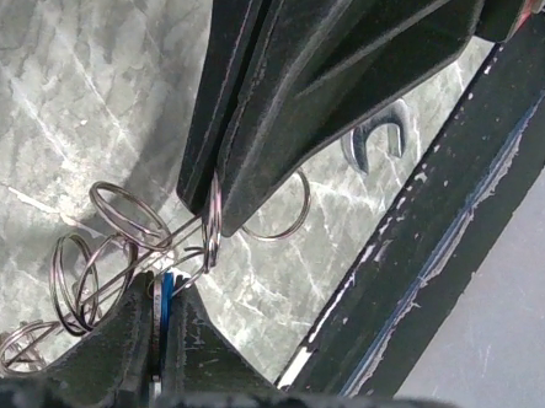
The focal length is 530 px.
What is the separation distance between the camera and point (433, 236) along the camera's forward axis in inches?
15.85

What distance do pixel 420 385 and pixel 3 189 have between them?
1.199ft

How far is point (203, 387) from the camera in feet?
0.241

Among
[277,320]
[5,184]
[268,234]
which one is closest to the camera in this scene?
[5,184]

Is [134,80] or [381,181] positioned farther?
[381,181]

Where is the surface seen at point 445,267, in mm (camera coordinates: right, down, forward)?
(127, 48, 417)

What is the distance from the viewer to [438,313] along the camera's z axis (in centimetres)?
43.1

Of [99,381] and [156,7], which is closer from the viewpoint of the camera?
[99,381]

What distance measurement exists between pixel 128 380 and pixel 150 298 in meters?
0.045

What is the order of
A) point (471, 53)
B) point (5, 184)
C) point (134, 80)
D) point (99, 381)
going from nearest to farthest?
1. point (99, 381)
2. point (5, 184)
3. point (134, 80)
4. point (471, 53)

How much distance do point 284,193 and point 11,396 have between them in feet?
0.931

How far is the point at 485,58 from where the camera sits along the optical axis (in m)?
0.380

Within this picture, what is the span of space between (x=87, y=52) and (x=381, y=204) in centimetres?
21.5

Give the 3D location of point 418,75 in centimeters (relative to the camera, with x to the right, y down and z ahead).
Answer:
(3.5, -3.1, 13.9)

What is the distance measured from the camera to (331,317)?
0.368m

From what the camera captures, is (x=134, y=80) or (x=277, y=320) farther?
(x=277, y=320)

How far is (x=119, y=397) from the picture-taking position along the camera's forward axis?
0.215ft

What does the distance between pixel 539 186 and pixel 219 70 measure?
406 millimetres

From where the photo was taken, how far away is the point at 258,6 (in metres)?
0.104

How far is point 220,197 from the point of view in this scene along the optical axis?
0.120m

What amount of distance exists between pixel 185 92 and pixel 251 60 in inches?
6.24

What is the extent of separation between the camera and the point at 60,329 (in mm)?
260

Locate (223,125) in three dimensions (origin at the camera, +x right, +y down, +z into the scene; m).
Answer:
(-0.011, -0.017, 0.115)
